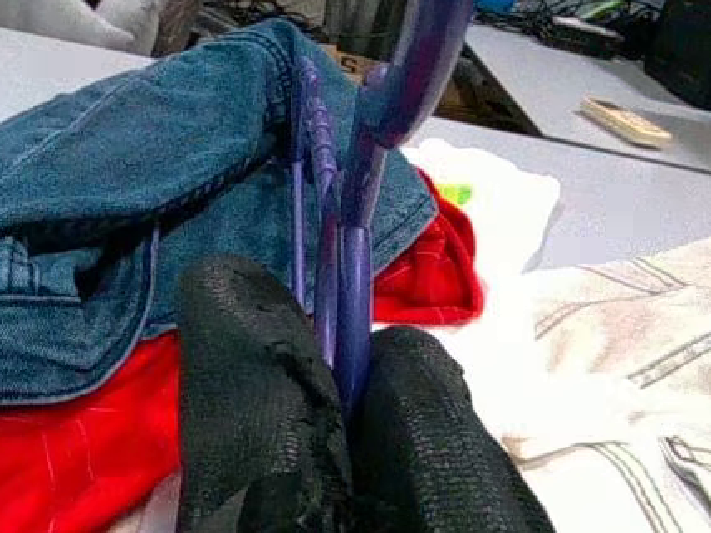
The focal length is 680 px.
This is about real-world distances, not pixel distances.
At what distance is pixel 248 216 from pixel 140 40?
1140 mm

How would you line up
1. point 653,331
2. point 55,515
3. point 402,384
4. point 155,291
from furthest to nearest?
point 653,331 > point 155,291 > point 55,515 > point 402,384

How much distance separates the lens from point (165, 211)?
0.825 ft

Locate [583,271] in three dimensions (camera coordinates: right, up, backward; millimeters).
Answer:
(140, -4, -438)

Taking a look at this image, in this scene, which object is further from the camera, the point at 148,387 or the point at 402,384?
the point at 148,387

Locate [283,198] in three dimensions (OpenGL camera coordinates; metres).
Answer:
(-0.031, 0.028, -0.287)

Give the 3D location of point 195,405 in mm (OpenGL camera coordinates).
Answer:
(-17, -15, -70)

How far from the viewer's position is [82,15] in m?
1.21

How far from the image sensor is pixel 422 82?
0.07 metres

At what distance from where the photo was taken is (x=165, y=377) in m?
0.23

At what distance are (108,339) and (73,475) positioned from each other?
0.155ft

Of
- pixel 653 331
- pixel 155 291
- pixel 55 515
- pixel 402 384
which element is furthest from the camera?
pixel 653 331

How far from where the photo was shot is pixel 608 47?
1.29 metres

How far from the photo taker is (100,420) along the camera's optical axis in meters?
0.21

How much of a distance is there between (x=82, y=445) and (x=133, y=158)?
0.11 m

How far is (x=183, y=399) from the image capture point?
0.07 meters

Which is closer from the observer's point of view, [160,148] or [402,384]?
[402,384]

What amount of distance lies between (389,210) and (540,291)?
6.83 inches

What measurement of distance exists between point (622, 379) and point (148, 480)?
7.43 inches

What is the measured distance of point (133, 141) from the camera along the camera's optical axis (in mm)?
262

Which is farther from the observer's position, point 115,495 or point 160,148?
point 160,148

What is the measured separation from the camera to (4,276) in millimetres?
196

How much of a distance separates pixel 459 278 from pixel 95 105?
172 millimetres
